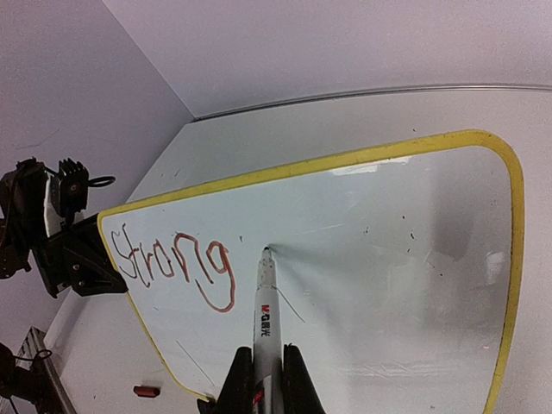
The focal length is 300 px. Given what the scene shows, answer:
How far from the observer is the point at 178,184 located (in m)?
0.614

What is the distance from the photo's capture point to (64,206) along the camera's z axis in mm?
246

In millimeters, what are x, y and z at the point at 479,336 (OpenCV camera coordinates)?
(106, 64, 114)

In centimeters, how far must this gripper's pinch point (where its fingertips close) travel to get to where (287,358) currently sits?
1.3

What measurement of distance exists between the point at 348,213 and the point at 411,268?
39mm

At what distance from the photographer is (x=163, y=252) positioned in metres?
0.202

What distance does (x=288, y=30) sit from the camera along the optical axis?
49.6 cm

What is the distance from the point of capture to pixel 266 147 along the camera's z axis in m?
0.537

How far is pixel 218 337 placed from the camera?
0.679 ft

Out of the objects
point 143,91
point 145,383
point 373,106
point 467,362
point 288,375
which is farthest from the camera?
point 143,91

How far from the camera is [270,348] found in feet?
0.318

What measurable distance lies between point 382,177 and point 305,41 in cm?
49.3

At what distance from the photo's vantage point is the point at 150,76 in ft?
2.430

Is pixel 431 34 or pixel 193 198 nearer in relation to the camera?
pixel 193 198

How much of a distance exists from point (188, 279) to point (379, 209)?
0.138 m

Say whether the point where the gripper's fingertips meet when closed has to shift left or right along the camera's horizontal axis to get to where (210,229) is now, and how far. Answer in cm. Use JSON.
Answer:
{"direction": "left", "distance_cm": 3.7}

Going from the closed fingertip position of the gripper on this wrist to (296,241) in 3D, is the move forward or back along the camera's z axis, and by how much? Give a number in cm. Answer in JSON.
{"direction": "forward", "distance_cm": 5.2}

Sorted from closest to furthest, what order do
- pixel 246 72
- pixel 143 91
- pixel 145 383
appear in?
1. pixel 145 383
2. pixel 246 72
3. pixel 143 91

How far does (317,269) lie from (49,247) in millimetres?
264

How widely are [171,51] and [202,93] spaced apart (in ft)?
0.491

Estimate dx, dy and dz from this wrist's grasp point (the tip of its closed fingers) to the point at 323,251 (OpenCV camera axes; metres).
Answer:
(0.024, -0.030, 0.047)

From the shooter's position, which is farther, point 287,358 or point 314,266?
point 314,266

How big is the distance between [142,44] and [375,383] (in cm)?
87.2

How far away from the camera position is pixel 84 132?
61.9 cm

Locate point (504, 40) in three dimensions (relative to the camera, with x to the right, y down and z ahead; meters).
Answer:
(0.362, -0.258, 0.305)

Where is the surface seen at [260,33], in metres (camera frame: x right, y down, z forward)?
(-0.019, -0.353, 0.529)

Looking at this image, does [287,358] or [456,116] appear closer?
[287,358]
